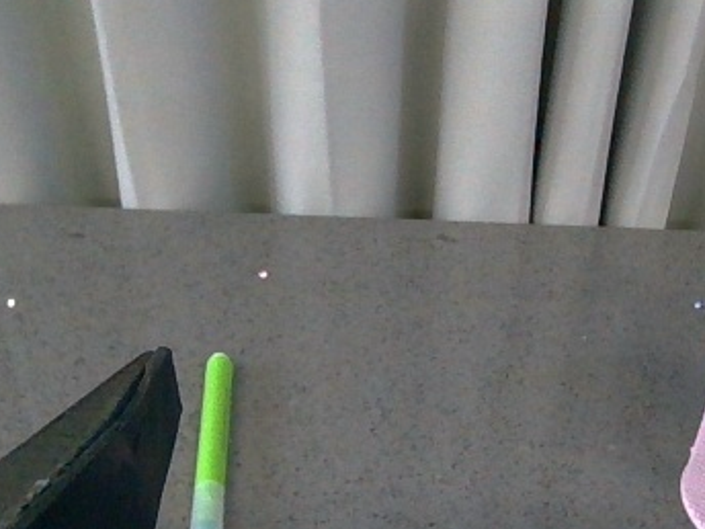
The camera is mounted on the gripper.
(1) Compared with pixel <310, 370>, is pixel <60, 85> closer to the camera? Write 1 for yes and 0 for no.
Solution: 0
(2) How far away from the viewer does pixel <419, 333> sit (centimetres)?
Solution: 54.3 cm
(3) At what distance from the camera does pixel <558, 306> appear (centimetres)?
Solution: 56.7 cm
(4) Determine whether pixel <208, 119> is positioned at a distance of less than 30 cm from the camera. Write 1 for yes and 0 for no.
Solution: 0
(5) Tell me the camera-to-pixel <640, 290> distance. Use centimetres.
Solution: 58.3 cm
